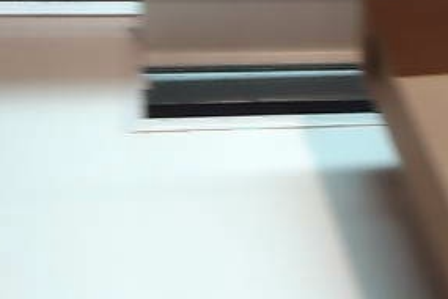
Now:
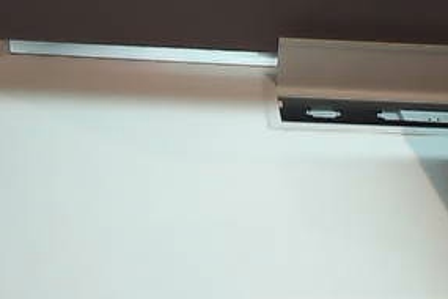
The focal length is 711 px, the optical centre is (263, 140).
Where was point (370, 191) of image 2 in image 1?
[249, 238]
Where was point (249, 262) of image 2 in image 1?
out of view
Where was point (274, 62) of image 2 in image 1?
[138, 10]
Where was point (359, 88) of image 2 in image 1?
[247, 49]
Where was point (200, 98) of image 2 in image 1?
[38, 83]
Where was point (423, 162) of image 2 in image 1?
[325, 178]
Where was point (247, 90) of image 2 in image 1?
[105, 63]
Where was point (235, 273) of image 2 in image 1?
out of view
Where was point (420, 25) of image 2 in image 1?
out of view
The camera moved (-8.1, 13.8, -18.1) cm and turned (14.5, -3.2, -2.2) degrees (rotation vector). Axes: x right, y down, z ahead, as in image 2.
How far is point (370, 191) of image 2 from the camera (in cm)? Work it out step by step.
In image 1: (249, 238)
Lens distortion: small
With the camera's turn undone = (249, 238) rotated by (-14.5, 3.2, 2.2) degrees = (282, 432)
Disparity in y = 432 - 191 = 241 px
Pixels from centre = 432 - 140 = 292 px
Depth = (focal length * move down - pixels from centre * move ahead) / disparity = (711 * 13.8 - 292 * (-18.1)) / 241 = (9811.8 - (-5285.2)) / 241 = 15097 / 241 = 62.6 cm
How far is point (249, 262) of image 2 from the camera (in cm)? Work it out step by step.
In image 1: out of view, so can't triangulate
Depth by eye ~ 52.8 cm
